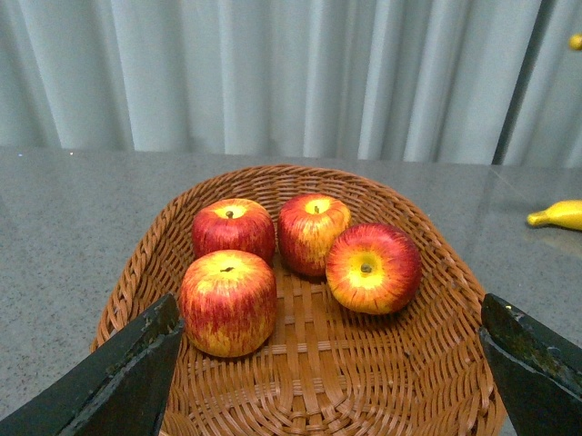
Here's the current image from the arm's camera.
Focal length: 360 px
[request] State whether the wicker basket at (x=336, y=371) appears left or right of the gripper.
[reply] Right.
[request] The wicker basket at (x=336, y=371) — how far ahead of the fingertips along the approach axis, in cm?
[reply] About 8.8 cm.
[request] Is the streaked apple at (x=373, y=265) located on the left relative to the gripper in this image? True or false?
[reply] False.
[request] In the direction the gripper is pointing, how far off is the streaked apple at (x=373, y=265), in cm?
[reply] About 13.3 cm.
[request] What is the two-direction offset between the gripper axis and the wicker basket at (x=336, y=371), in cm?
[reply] Right by 2.3 cm, down by 14.5 cm.
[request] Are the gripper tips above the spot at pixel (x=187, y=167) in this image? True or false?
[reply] False.
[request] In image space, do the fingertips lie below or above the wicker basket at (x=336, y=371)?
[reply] Above.
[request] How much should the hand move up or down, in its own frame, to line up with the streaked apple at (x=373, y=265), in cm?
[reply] Down by 8.7 cm.
